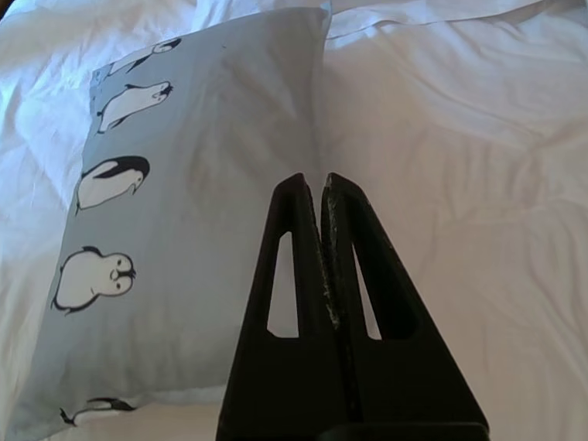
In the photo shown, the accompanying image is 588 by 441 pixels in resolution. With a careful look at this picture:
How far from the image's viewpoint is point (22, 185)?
2.403ft

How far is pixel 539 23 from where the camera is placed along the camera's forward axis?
2.534 feet

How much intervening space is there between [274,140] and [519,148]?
34.1cm

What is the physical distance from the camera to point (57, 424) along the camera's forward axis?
49.2cm

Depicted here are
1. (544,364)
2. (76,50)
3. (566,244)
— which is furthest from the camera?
(76,50)

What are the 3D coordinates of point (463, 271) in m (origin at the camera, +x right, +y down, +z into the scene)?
(0.192, 0.058, 0.571)

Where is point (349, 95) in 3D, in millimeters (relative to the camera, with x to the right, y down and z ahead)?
(82, -188, 746)

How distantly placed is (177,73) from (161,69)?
3.5cm

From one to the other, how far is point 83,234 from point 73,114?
0.368 meters

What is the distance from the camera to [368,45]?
0.796 meters

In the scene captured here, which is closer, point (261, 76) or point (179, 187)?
point (179, 187)

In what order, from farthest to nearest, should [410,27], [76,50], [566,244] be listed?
[76,50], [410,27], [566,244]

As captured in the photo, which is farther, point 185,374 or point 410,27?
point 410,27

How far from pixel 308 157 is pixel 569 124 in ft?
1.225

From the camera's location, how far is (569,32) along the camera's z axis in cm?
75.3

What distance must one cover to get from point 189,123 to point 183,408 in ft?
1.013

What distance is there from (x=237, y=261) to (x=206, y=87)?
0.226 m

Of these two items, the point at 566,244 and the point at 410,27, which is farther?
the point at 410,27

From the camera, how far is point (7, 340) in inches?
23.65

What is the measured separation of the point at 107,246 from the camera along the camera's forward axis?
1.599 ft

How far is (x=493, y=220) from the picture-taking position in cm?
60.5

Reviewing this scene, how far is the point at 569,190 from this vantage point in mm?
612

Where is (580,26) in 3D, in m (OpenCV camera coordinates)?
(0.436, -0.296, 0.754)
